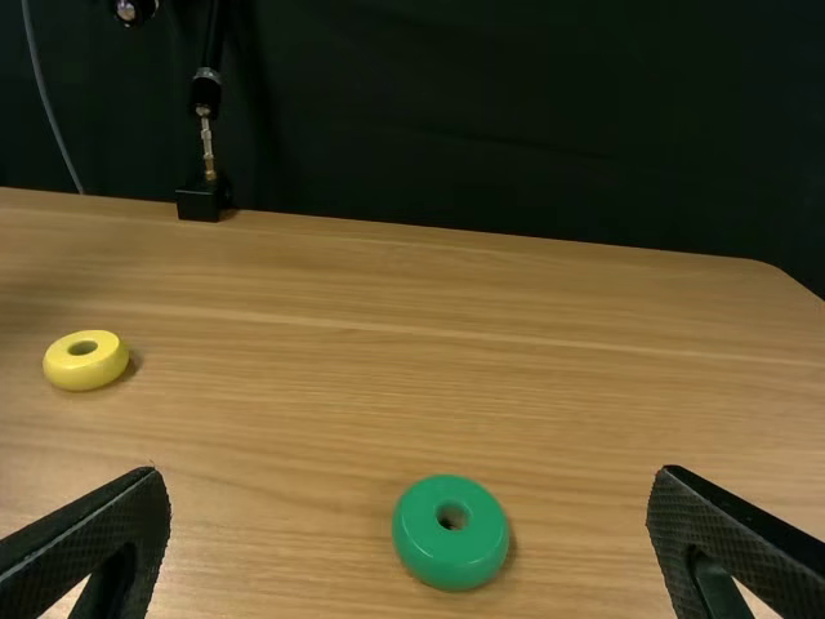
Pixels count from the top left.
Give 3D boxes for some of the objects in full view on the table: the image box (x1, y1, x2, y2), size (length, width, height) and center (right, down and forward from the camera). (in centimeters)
- green ring: [392, 475, 509, 591]; [5.4, 4.9, 2.2]; [1.8, 11.2, 24.6] cm

